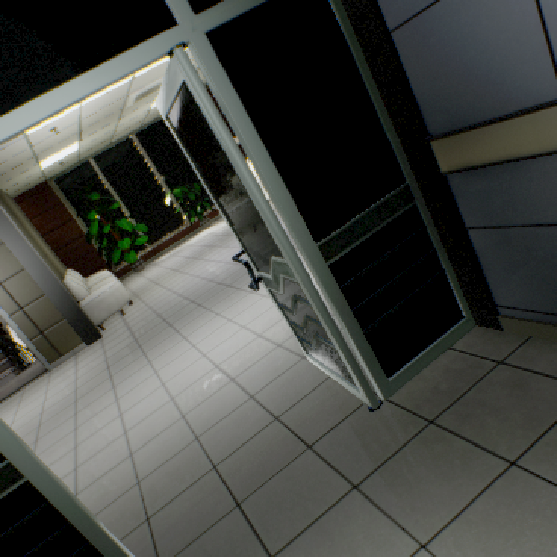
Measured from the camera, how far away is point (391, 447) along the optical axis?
7.51ft

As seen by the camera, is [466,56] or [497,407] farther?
[497,407]

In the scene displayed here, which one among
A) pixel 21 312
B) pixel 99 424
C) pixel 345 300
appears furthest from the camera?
pixel 21 312

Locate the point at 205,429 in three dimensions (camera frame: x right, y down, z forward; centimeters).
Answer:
(-55, 114, 348)

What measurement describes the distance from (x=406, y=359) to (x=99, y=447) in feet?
9.74

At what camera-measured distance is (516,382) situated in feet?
7.40

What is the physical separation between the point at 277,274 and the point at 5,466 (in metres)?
1.64

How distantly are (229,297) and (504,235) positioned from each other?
4.52 meters

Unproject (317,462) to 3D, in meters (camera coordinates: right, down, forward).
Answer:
(0.21, 1.00, 2.47)

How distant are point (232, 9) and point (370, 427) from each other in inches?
81.1

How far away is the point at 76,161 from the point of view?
13.8 m

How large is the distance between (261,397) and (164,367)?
214 cm

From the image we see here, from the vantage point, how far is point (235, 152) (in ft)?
7.36

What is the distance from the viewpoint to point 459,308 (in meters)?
2.85

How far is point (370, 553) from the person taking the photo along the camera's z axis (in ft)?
5.89

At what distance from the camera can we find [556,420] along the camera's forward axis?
1933 millimetres

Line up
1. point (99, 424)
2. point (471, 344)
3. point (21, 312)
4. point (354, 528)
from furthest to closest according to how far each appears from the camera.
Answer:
point (21, 312)
point (99, 424)
point (471, 344)
point (354, 528)

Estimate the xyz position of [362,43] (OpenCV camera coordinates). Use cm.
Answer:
(40, -107, 244)

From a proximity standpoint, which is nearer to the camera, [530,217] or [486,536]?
[486,536]

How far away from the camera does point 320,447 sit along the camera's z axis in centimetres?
258

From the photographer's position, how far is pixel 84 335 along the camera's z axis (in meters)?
8.50

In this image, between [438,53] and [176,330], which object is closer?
[438,53]

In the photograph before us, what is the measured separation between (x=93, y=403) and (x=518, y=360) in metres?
4.65
